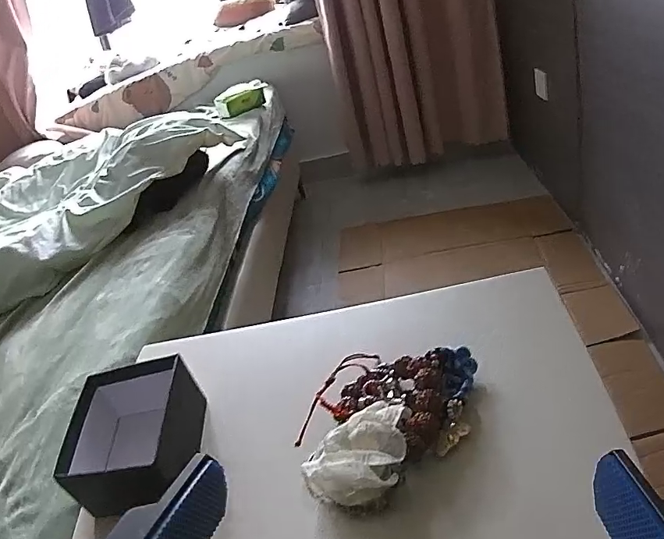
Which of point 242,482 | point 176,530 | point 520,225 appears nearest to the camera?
point 176,530

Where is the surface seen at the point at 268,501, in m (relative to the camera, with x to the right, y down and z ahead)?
(-0.051, 0.166, 0.320)

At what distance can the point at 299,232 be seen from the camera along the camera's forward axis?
166.4 cm

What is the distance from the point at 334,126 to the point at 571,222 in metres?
0.991

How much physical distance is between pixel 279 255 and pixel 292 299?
0.131 metres

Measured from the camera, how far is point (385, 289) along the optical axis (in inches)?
49.88

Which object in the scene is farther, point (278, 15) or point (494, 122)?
point (278, 15)

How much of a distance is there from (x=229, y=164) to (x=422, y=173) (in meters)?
0.951

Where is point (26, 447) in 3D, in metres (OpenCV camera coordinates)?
(-0.358, 0.184, 0.438)

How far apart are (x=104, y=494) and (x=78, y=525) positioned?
0.219ft

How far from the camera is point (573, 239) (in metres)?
1.227

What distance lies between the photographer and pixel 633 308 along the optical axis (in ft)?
3.061

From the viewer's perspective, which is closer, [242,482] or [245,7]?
[242,482]

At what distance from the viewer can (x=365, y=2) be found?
145.6 cm

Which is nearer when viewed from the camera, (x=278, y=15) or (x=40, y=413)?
(x=40, y=413)

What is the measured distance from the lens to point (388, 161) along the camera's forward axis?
1782 mm

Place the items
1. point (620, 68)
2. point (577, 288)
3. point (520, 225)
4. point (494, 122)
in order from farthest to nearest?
point (494, 122) → point (520, 225) → point (577, 288) → point (620, 68)

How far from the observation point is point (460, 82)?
5.321 ft

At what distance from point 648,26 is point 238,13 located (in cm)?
203.3

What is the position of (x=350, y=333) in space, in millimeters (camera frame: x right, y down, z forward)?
(17, 60, 450)

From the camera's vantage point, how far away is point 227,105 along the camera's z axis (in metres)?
1.375

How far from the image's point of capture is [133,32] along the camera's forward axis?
8.144 feet

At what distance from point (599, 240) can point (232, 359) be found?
39.74 inches
